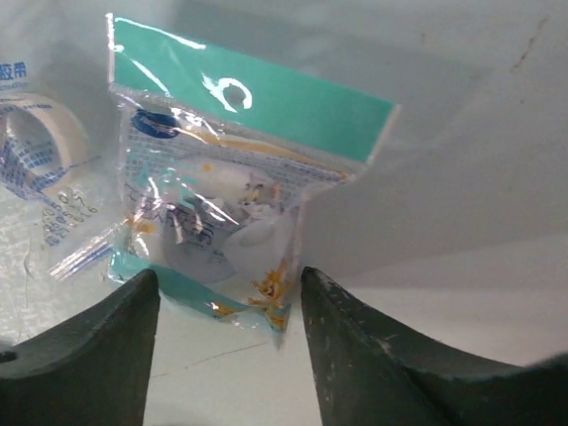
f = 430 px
> Of the packet seen at (247, 135) or the tape roll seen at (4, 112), which would a right-moving sweep hit last?
the packet
> Imagine showing someone this image flipped left-to-right; which object would they see farther left, the packet seen at (247, 135) or the tape roll?
the packet
